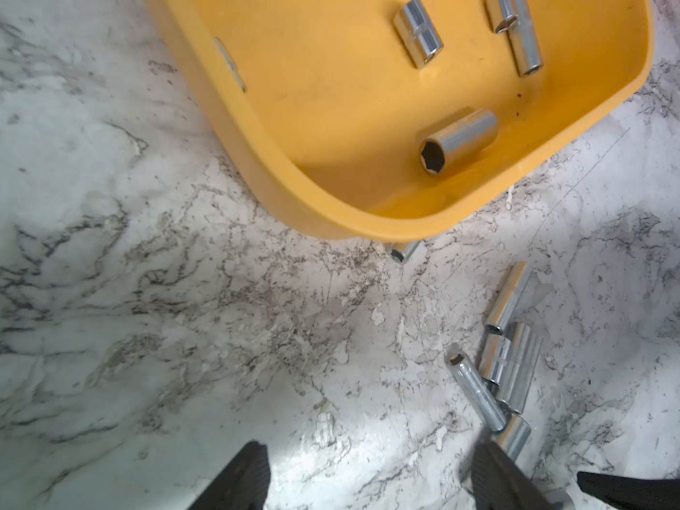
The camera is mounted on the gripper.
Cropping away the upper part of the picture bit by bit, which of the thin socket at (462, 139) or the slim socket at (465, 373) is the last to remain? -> the slim socket
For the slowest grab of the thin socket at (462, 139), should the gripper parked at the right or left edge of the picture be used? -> left
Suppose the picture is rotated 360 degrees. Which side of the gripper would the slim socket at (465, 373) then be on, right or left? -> right
